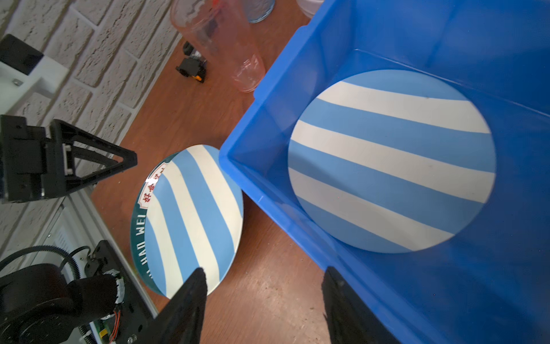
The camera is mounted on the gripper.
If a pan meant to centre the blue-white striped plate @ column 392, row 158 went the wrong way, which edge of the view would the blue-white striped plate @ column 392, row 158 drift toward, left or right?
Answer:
right
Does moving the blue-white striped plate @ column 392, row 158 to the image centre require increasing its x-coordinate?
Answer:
no
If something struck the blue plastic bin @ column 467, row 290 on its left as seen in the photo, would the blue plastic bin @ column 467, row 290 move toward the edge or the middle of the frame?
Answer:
the edge
